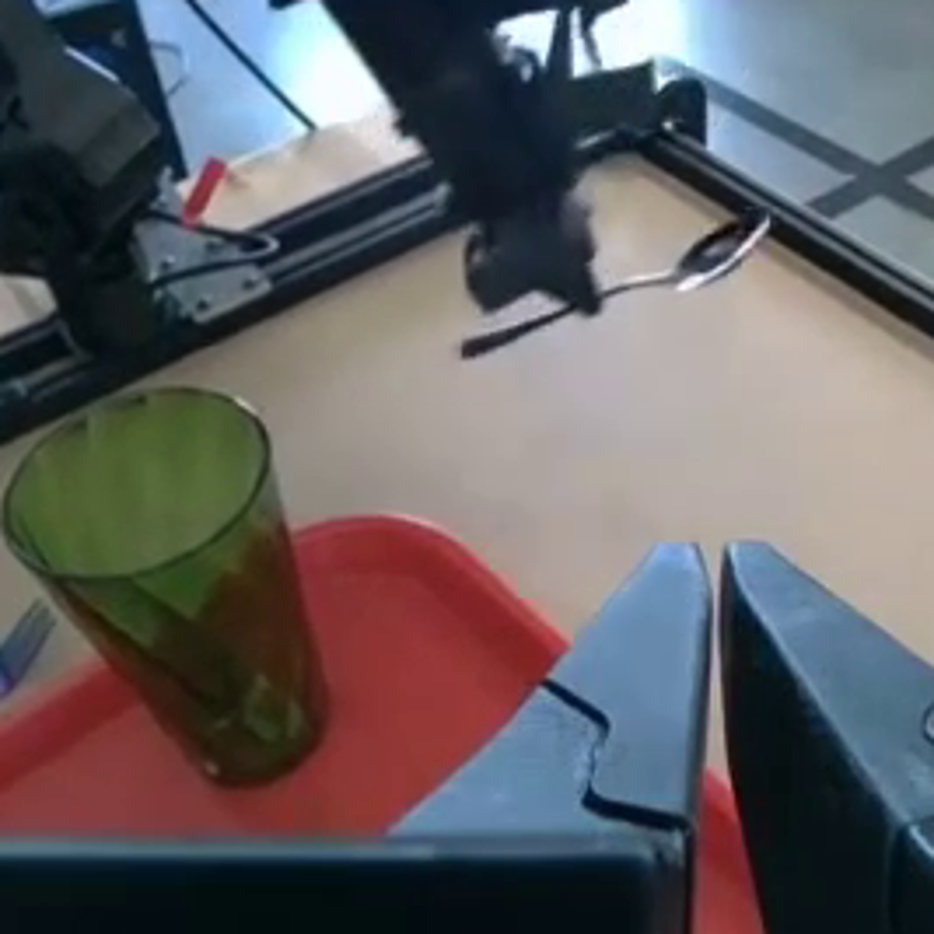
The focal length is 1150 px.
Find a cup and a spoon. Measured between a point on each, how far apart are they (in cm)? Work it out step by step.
Cup: at (145, 522), depth ≈ 45.5 cm
Spoon: at (718, 253), depth ≈ 76.1 cm
Gap across the image ≈ 29.6 cm
Depth gap = 76.1 - 45.5 = 30.6 cm
Straight-line distance = sqrt(gap across the image^2 + depth gap^2) = sqrt(29.6^2 + 30.6^2) = 42.6 cm
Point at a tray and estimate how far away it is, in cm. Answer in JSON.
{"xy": [64, 767], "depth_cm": 50.8}
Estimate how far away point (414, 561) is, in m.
0.57
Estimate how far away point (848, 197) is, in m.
2.64
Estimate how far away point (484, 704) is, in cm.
51.9
